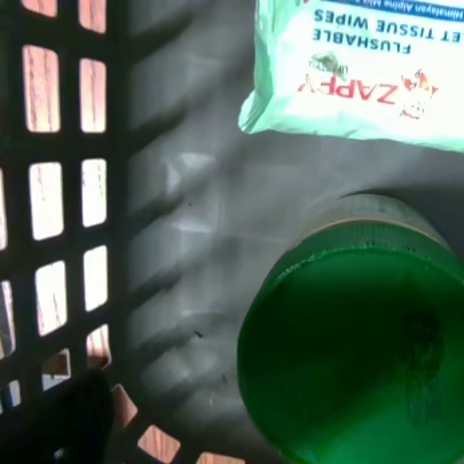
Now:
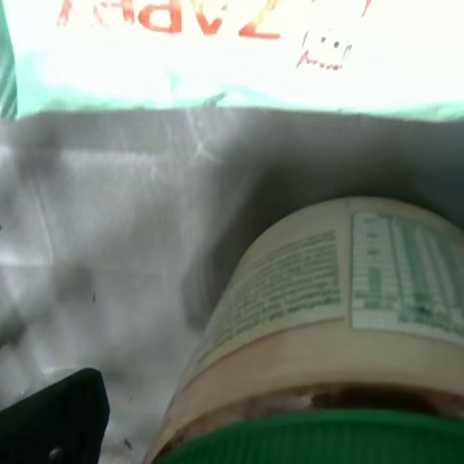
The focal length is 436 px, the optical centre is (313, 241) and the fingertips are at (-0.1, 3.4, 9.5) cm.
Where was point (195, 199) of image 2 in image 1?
[313, 196]
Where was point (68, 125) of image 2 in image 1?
[253, 147]
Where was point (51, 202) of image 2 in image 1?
[226, 192]
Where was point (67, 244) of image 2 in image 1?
[228, 219]
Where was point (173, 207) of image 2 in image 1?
[299, 200]
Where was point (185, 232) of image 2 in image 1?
[301, 216]
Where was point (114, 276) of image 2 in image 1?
[252, 242]
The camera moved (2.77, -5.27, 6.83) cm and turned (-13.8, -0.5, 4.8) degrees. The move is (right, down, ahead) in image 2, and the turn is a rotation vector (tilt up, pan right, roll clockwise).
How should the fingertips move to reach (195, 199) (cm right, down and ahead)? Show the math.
Same point in image 1: (313, 196)
Lens distortion: small
Corrected for the turn = (313, 196) rotated by (13.8, 0.5, -4.8) degrees = (308, 85)
Disparity in y = 85 − 199 = -114 px
Pixels from centre = 85 − 241 = -156 px
Depth = (focal length × move down − pixels from centre × move ahead) / disparity = (436 × (-5.27) − (-156) × 6.83) / (-114) = (-2297.72 − (-1065.48)) / (-114) = -1232.24 / (-114) = 10.8 cm
Right of the camera = (x − centre x) × depth / focal length = (195 − 313) × 10.8 / 436 = -2.9 cm
Down from the camera = (y − centre y) × depth / focal length = (199 − 241) × 10.8 / 436 = -1.0 cm
From the fingertips = (right, down, depth) − fingertips = (-2.9, -1.0, 10.8) − (-0.1, 3.4, 9.5) = (-2.8, -4.4, 1.3) cm
Between the fingers? no
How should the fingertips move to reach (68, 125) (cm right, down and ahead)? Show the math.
Same point in image 1: (253, 147)
Lens distortion: small
Corrected for the turn = (253, 147) rotated by (13.8, 0.5, -4.8) degrees = (239, 35)
Disparity in x = 239 − 68 = 171 px
Pixels from centre = 239 − 313 = -74 px
Depth = (focal length × move right − pixels from centre × move ahead) / disparity = (436 × 2.77 − (-74) × 6.83) / 171 = (1207.72 − (-505.42)) / 171 = 1713.14 / 171 = 10.0 cm
Right of the camera = (x − centre x) × depth / focal length = (68 − 313) × 10.0 / 436 = -5.6 cm
Down from the camera = (y − centre y) × depth / focal length = (125 − 241) × 10.0 / 436 = -2.7 cm
From the fingertips = (right, down, depth) − fingertips = (-5.6, -2.7, 10.0) − (-0.1, 3.4, 9.5) = (-5.5, -6.1, 0.5) cm
Between the fingers? no
